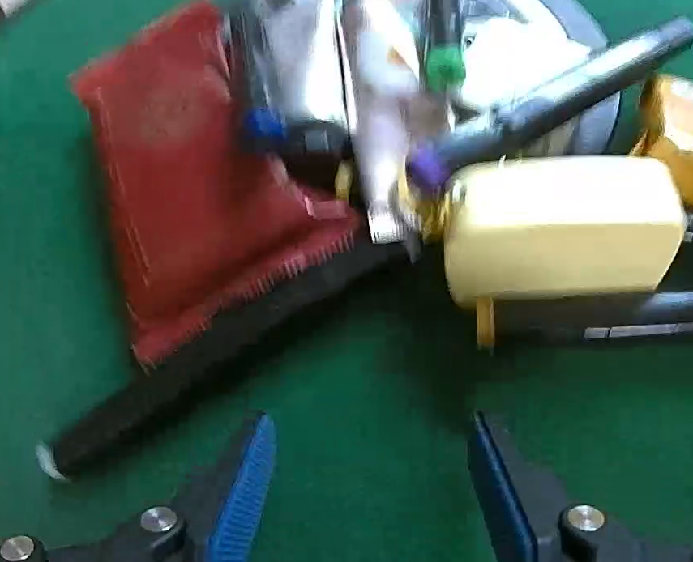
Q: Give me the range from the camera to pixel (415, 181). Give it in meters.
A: 0.136 meters
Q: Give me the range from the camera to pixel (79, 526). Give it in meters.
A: 0.137 meters
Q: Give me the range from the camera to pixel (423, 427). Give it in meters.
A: 0.145 meters
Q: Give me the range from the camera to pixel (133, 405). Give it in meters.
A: 0.150 meters
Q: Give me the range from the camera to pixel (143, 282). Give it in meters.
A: 0.153 meters
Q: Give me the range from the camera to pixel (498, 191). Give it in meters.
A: 0.122 meters
